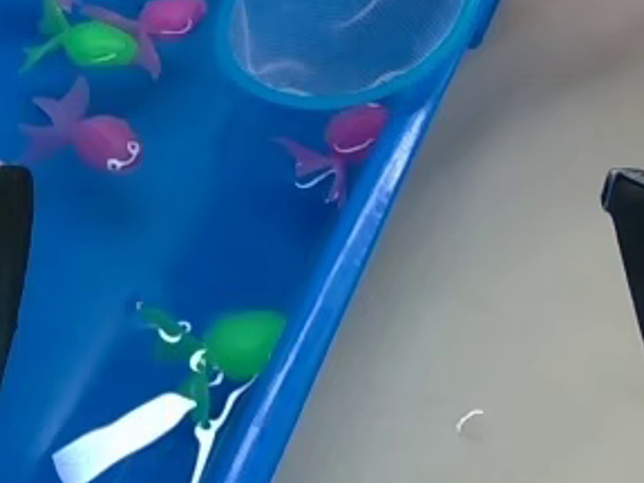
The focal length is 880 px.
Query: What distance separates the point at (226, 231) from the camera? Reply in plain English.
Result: It's roughly 264 mm from the lens.
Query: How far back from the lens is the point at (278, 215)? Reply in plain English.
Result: The point at (278, 215) sits about 267 mm away.
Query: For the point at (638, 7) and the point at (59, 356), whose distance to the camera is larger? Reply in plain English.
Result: The point at (638, 7) lies farther out.
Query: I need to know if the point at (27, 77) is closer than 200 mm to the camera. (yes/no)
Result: No
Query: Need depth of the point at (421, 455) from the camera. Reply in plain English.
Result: Looks like 255 mm.
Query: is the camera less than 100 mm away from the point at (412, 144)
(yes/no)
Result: No
